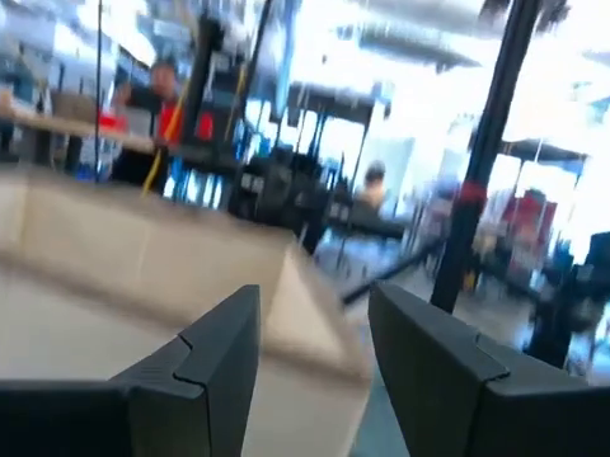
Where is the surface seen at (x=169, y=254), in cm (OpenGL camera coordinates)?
(-13.5, -2.6, -40.0)

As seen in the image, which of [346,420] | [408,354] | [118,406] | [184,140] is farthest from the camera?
[184,140]

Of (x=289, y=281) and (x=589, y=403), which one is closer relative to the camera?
(x=589, y=403)

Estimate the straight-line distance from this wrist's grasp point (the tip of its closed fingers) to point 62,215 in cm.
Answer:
37.7

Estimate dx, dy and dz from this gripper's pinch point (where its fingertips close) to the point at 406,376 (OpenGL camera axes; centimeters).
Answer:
(1.8, -1.1, 2.3)

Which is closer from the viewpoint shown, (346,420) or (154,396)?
(154,396)

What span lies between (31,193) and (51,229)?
1.62 inches

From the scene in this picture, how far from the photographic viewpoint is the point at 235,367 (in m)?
0.077

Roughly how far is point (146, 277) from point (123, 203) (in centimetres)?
7.6

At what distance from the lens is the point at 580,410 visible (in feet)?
0.153

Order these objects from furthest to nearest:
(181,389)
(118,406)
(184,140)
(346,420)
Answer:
(184,140), (346,420), (181,389), (118,406)

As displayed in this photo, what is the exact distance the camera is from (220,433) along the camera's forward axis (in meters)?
0.068

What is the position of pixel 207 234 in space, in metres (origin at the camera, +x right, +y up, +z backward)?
(-0.097, -0.006, -0.402)

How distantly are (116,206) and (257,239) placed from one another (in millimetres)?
142

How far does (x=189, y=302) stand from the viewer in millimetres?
412

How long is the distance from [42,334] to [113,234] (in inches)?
10.38

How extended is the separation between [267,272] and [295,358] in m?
0.269

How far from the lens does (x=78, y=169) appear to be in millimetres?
2378

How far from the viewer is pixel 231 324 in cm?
7.8

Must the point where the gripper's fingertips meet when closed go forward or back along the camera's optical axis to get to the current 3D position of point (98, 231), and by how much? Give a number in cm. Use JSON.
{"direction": "forward", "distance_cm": 28.3}

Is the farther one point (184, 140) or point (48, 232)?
point (184, 140)

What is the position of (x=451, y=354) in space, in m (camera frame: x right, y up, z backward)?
(0.024, -0.021, -0.070)

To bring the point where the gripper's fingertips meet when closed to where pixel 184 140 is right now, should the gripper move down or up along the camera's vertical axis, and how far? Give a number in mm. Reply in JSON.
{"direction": "up", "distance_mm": 258}

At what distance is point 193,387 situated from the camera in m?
0.055

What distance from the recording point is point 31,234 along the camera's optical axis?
1.304ft

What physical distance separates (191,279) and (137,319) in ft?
0.874

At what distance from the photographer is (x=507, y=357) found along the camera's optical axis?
7.0cm
